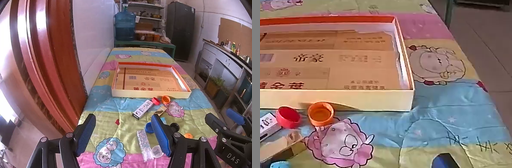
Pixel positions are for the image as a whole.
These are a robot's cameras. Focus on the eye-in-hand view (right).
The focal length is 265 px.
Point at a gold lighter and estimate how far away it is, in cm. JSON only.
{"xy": [284, 146], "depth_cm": 26.9}
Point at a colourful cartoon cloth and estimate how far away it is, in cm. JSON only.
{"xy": [437, 130], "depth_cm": 30.2}
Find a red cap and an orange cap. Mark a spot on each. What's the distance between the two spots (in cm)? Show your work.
Red cap: pixel (289, 117), depth ≈ 30.5 cm
Orange cap: pixel (321, 113), depth ≈ 32.3 cm
Offset across the image ≈ 3.7 cm
Depth offset = 32.3 − 30.5 = 1.8 cm
Straight-line distance = √(offset across the image² + depth offset²) = √(3.7² + 1.8²) = 4.1 cm
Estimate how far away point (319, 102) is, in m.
0.326
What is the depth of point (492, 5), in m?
2.111
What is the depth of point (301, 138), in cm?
27.7
